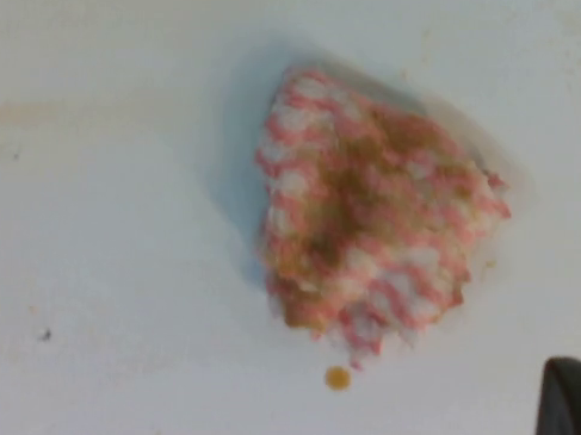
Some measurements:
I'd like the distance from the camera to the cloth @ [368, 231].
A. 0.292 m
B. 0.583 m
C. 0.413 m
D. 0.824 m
A
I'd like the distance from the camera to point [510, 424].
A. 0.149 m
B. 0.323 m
B
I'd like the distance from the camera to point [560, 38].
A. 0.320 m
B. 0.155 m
A
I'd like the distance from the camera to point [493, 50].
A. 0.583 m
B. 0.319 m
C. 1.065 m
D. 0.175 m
B
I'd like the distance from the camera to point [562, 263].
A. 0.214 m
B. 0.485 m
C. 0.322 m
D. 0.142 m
C
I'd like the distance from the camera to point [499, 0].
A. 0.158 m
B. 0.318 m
B
